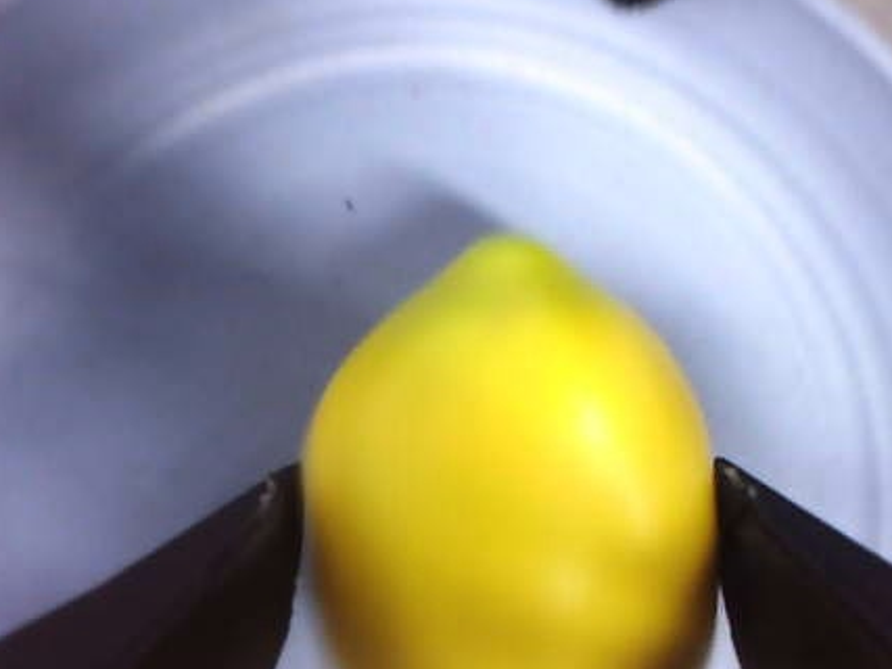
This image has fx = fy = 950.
**Question:** How far would my fingertips travel in a straight line to get to the lemon?
[a] 2 centimetres
[b] 3 centimetres
[c] 5 centimetres
[d] 8 centimetres
**Answer:** [b] 3 centimetres

